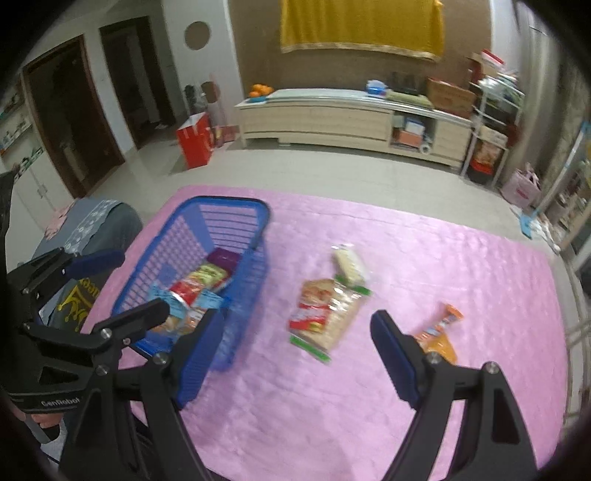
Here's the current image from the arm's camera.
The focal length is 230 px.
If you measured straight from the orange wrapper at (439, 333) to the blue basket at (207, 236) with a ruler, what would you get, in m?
0.428 metres.
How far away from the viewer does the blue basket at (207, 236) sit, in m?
0.403 metres.
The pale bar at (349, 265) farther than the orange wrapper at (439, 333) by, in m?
0.095 metres.
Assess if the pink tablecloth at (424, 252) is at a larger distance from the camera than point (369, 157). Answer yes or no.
No.
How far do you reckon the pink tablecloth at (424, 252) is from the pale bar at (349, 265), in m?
0.166 metres.
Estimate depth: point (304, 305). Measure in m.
0.338 metres.
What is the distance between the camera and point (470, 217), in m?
1.003 metres.
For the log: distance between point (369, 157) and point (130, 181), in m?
2.107 metres.
